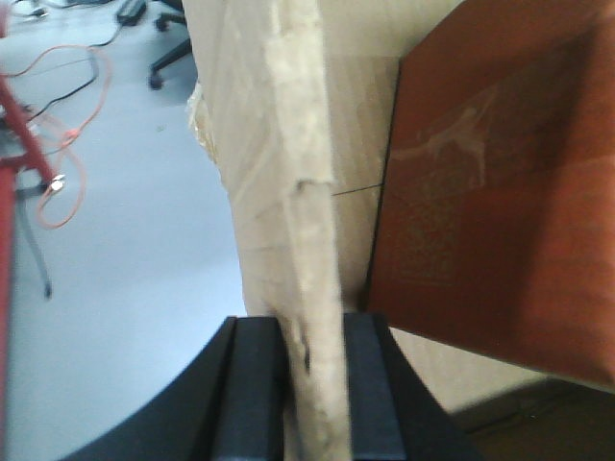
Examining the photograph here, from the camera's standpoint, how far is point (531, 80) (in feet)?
0.721

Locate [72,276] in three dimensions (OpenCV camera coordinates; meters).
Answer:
(-0.501, 0.147, 1.071)

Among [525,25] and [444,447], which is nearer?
[444,447]

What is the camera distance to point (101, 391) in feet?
3.351

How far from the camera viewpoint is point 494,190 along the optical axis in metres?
0.227

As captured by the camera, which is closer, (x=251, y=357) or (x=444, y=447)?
(x=444, y=447)

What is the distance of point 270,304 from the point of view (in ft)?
0.362

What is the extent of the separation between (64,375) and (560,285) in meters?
1.082

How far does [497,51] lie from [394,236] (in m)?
0.112

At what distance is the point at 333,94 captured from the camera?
0.284 metres

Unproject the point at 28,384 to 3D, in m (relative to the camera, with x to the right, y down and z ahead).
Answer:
(-0.592, 0.385, 1.058)

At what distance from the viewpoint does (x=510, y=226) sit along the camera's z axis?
209mm

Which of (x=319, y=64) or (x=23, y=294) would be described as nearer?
(x=319, y=64)

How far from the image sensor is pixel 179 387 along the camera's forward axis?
0.081m

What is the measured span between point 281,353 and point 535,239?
0.140 m

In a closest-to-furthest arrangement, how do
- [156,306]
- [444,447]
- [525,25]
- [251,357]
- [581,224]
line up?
[444,447] → [251,357] → [581,224] → [525,25] → [156,306]

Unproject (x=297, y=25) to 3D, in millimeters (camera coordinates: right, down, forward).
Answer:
(0, -29, 75)

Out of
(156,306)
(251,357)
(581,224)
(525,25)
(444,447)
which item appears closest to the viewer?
(444,447)

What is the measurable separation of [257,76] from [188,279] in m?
1.022

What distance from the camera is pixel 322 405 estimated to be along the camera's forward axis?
83 mm

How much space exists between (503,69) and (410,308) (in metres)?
0.132

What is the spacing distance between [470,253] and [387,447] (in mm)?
181

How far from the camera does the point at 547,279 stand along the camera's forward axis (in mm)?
181
